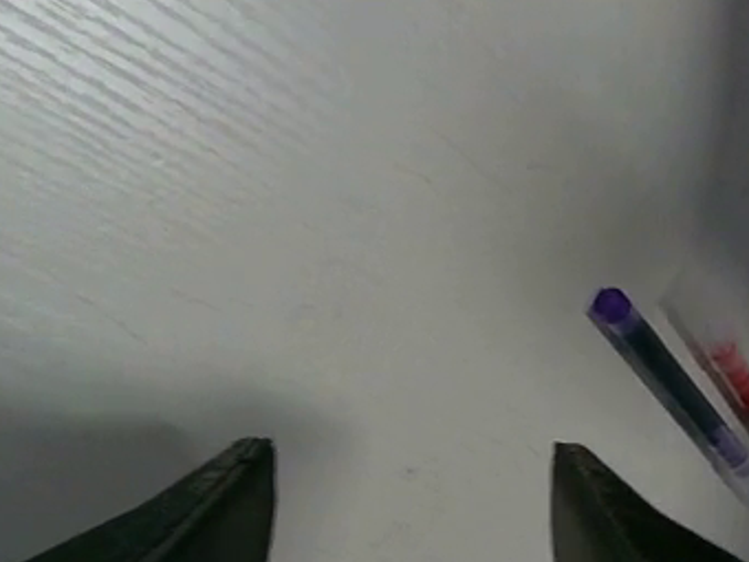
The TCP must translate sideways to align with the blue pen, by 5 centimeters right.
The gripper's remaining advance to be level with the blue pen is 8 centimeters.
